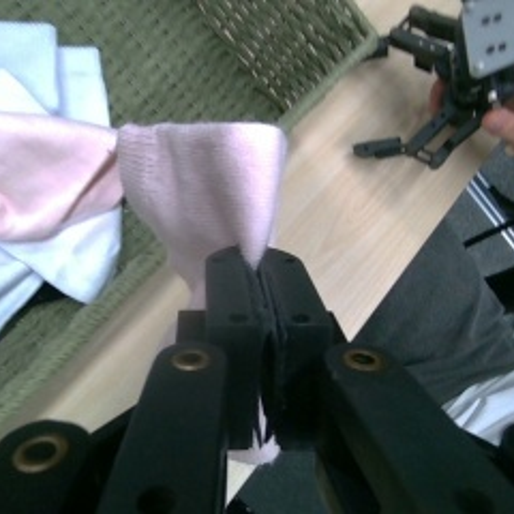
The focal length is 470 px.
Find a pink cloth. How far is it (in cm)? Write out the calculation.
Location: (13, 176)
Endpoints: (8, 241), (19, 115)
Span in the image = √((19 - 8)² + (241 - 115)²) = 126 px
True span ≈ 7.0 cm
Depth = focal length · true span / span in the image = 470 · 7.0 / 126 = 26.1 cm
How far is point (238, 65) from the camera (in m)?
0.375
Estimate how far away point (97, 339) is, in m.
0.314
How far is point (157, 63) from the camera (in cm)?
35.1
